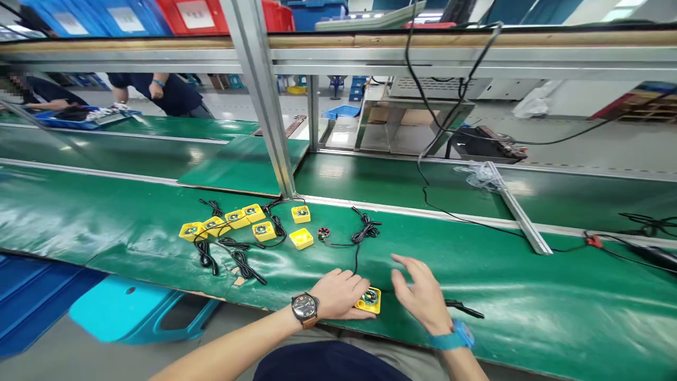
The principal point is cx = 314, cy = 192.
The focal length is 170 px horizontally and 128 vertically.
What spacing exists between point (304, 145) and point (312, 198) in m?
0.454

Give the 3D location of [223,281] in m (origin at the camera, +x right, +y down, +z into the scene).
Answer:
(-0.227, 0.295, 0.413)

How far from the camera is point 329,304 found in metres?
0.303

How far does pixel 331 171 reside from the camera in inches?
32.42

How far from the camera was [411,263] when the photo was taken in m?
0.331

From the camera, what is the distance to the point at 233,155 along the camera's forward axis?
0.840 m

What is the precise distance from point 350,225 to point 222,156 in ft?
2.490

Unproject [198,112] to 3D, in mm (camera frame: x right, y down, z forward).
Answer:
(-1125, -1029, 1606)

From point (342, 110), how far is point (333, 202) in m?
1.626

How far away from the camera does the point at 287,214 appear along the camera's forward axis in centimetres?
57.1

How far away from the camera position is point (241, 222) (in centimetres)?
52.2

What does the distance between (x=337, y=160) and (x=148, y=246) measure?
33.08 inches

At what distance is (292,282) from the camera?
1.318ft

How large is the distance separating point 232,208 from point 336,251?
15.99 inches

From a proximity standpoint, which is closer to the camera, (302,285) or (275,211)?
(302,285)

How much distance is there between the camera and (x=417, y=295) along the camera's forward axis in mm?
290

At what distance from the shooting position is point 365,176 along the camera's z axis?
83.7 cm

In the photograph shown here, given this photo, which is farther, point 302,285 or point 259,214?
point 259,214

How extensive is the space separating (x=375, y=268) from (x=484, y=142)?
1459 mm

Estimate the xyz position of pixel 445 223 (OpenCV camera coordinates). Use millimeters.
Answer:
(429, 133, 540)

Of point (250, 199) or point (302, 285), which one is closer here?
point (302, 285)
